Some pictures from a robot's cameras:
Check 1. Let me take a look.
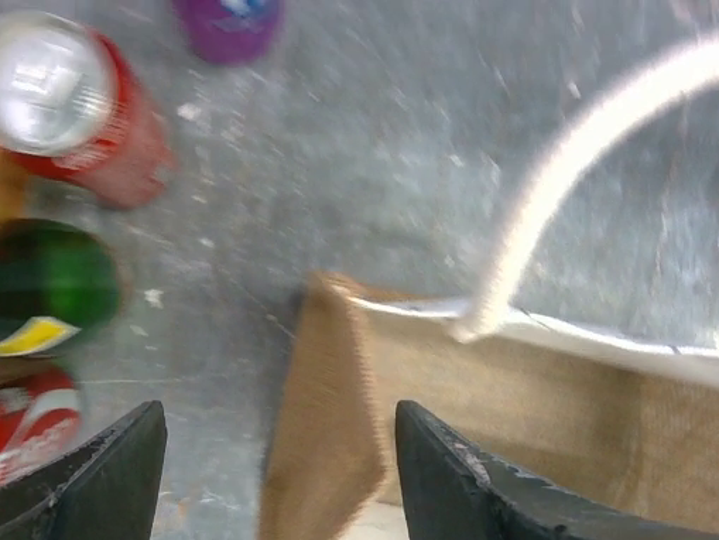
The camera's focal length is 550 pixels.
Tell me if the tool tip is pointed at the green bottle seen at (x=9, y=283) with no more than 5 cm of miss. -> No
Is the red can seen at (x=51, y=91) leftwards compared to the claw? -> Yes
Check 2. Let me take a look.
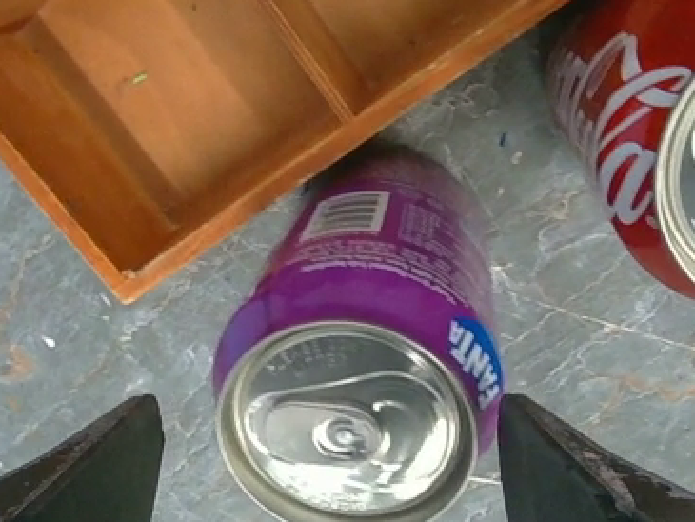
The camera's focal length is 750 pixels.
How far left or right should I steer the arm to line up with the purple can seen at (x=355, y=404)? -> Right: 0.6 cm
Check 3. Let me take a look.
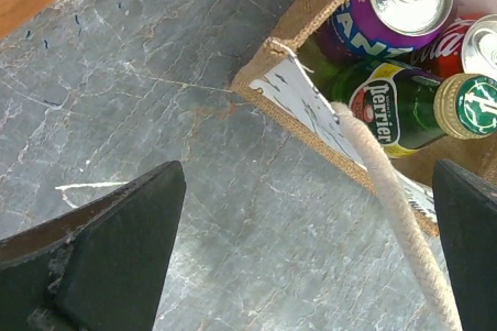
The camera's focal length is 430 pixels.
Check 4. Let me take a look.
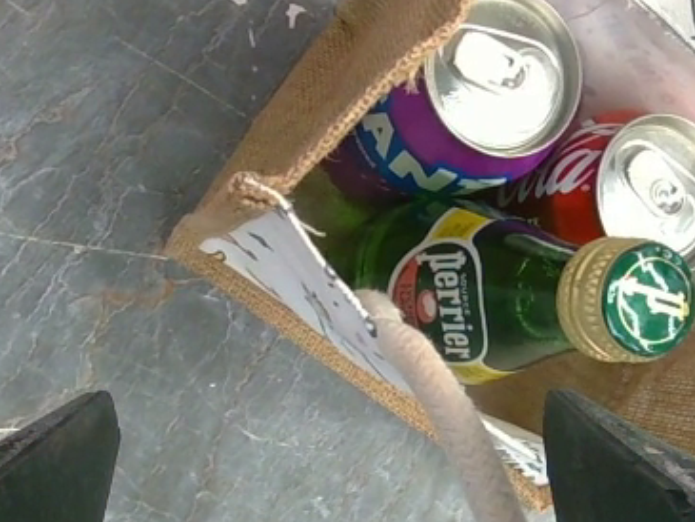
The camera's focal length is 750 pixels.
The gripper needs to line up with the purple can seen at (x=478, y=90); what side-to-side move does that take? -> Right: 4.6 cm
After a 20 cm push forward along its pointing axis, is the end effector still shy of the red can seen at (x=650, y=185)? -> No
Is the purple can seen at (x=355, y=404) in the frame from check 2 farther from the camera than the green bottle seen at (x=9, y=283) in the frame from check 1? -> No
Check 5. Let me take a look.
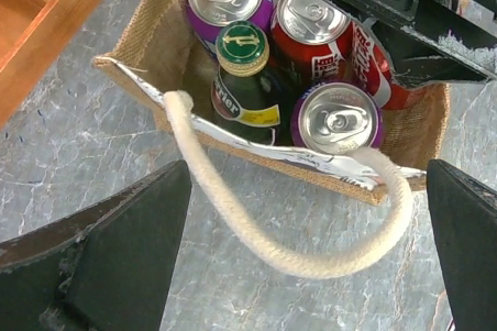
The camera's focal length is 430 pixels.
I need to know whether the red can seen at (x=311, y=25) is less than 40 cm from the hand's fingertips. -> Yes
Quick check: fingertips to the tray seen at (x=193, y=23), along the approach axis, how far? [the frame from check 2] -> 13.1 cm
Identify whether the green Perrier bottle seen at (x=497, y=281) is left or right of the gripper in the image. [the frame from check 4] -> Right
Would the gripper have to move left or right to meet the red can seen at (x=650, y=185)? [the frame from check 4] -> Right
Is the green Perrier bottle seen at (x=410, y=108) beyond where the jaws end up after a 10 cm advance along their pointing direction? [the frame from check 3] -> No
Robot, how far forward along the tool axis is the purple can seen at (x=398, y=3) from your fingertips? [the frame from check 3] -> 12.5 cm
